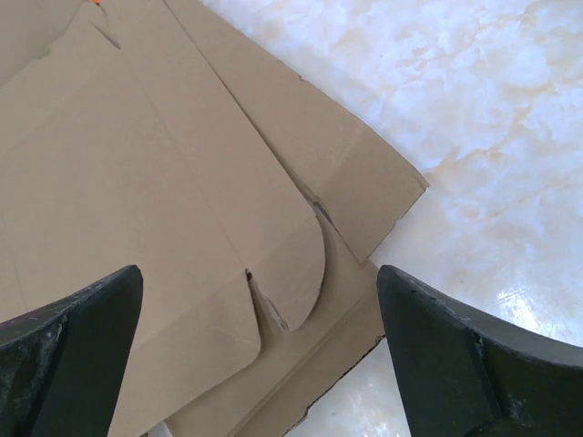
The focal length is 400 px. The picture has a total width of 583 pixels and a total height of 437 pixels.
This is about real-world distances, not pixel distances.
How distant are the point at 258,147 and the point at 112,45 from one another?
0.668 feet

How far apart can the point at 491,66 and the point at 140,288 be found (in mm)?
248

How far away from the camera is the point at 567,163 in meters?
0.226

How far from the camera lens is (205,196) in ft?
0.950

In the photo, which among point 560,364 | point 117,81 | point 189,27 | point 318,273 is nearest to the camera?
point 560,364

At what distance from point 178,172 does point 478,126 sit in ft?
0.697

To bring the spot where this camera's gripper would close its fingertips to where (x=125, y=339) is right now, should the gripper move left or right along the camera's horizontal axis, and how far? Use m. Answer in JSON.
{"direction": "left", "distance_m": 0.042}

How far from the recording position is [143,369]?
10.53 inches

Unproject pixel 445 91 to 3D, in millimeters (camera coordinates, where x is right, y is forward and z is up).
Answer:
(101, 263, 83)

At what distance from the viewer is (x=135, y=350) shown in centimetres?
27.4

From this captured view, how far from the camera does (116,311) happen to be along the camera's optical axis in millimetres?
119

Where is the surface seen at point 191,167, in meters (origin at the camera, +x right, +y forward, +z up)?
(-0.077, 0.299, 0.039)

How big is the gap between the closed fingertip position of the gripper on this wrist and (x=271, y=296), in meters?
0.106

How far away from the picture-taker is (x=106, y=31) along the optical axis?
0.365 m

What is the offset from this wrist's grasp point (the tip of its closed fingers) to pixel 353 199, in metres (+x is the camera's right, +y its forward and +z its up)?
(0.048, 0.083, 0.032)

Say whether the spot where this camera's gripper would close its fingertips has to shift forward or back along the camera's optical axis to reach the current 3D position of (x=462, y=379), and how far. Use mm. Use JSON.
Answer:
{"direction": "back", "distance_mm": 61}

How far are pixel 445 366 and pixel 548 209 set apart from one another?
16.9 cm

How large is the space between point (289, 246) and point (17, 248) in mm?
279

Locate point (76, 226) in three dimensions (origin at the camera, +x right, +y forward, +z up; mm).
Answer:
(-190, 335, -7)

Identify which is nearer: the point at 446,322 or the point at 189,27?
the point at 446,322

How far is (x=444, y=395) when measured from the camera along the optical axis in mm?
97

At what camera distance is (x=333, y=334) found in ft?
0.770

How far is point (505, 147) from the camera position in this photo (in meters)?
0.240

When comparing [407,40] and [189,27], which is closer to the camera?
[407,40]

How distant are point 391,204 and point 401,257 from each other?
47mm

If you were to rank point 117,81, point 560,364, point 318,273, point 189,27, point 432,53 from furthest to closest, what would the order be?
point 117,81 → point 189,27 → point 432,53 → point 318,273 → point 560,364

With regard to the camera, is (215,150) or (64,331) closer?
(64,331)
